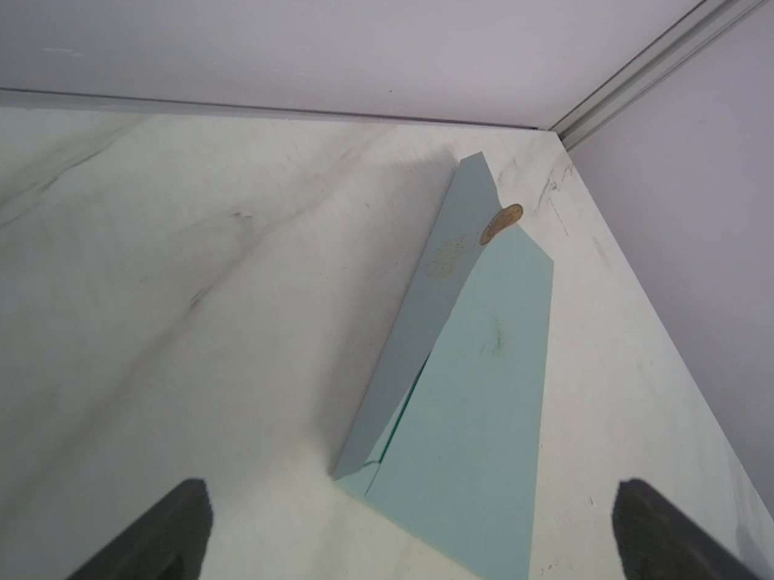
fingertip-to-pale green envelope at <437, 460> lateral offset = 0.9 centimeters to the right
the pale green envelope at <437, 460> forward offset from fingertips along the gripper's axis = 7.0 centimeters
